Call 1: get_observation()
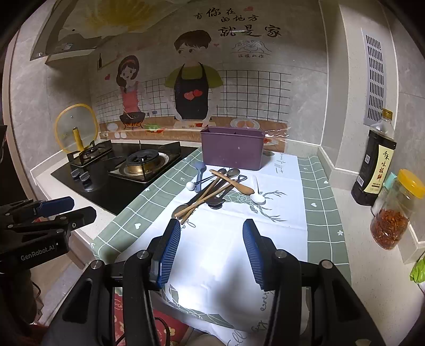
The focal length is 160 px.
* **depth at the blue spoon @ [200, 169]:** 47.9 cm.
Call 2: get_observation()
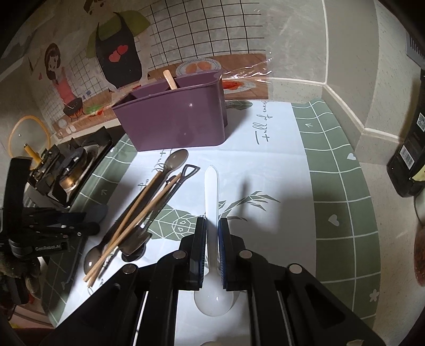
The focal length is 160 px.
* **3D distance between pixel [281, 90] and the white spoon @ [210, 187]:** 33.8 cm.
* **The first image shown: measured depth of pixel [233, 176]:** 45.3 cm.
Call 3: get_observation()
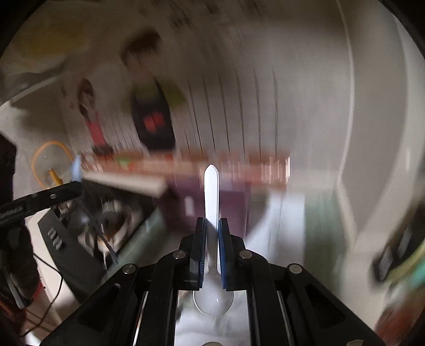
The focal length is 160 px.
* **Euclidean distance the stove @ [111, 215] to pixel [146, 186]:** 18.2 cm.
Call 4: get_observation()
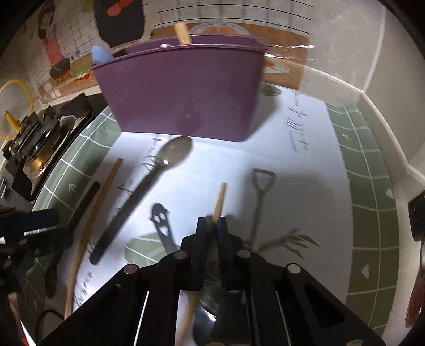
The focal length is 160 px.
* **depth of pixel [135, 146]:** 18.2 cm.
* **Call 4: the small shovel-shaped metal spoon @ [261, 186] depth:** 14.7 cm.
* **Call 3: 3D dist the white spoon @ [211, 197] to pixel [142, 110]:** 46.3 cm.
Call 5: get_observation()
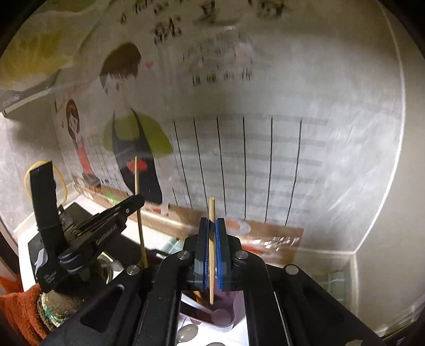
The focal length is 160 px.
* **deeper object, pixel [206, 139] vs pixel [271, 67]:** Pixel [206, 139].
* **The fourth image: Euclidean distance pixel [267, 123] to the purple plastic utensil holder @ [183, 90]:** 11.6 cm.
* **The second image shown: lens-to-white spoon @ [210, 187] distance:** 11.0 cm.
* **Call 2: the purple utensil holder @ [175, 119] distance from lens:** 23.2 cm.
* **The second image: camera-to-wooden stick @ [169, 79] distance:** 24.0 cm.
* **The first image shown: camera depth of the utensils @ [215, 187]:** 41.2 cm.
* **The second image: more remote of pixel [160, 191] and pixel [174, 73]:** Pixel [174, 73].
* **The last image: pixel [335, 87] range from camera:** 14.0 cm.
